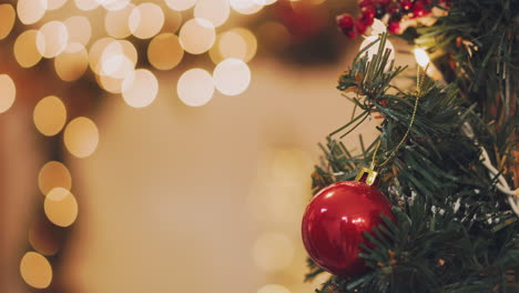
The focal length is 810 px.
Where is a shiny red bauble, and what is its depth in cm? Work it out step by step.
Position in the image: (343, 225)
Opposite edges: (323, 268), (363, 182)
Apparent size = sqrt((363 - 323)**2 + (268 - 182)**2) = 95 px
Actual size ~ 5.8 cm
Depth = focal length * actual size / apparent size = 810 * 5.8 / 95 = 49.5 cm
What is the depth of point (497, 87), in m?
0.572
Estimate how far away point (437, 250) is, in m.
0.502
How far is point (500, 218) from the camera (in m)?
0.531
